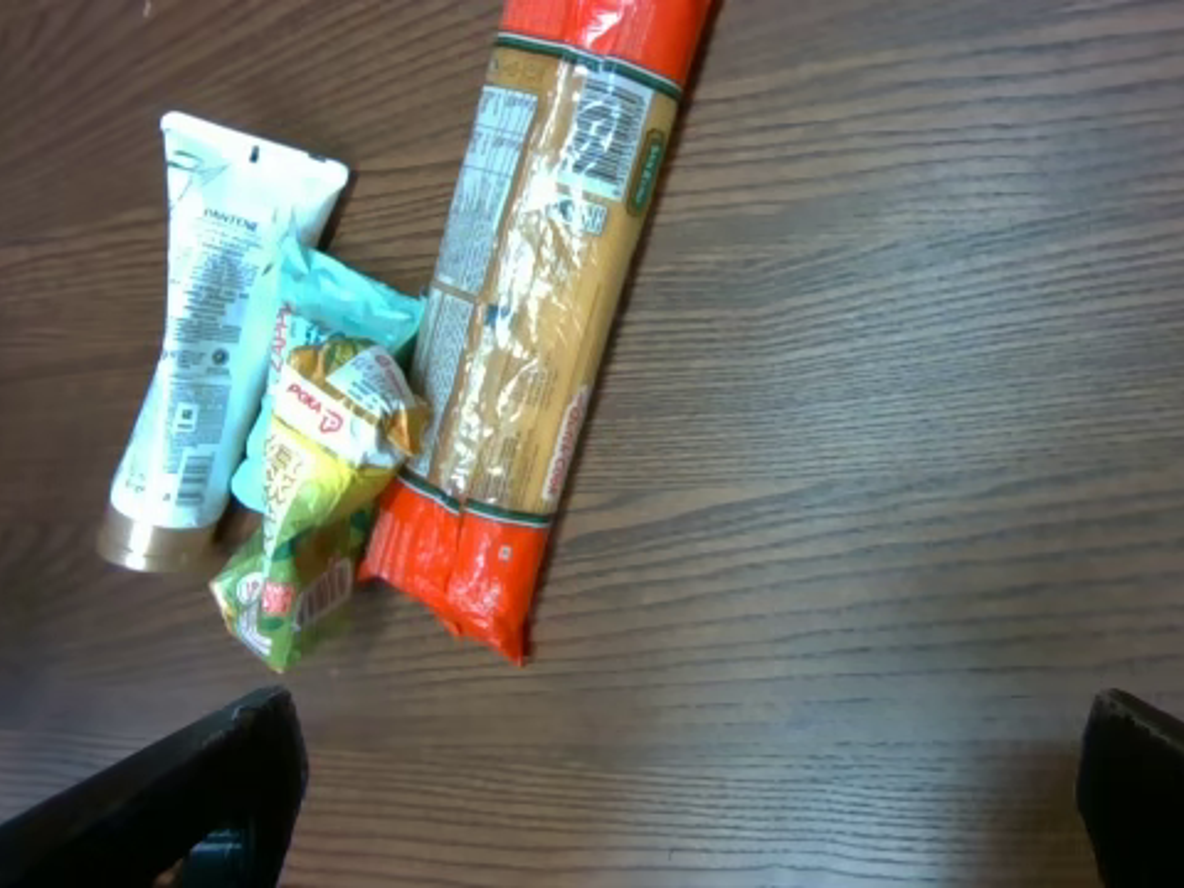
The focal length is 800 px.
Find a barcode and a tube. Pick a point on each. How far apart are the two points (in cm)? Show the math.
Barcode: at (610, 112), depth ≈ 30.2 cm
Tube: at (255, 188), depth ≈ 35.4 cm
Difference across the image ≈ 16.4 cm
Depth difference = 35.4 − 30.2 = 5.2 cm
Distance = √(difference across the image² + depth difference²) = √(16.4² + 5.2²) = 17.2 cm
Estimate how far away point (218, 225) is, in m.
0.35
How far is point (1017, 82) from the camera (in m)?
0.29
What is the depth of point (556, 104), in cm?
30.3
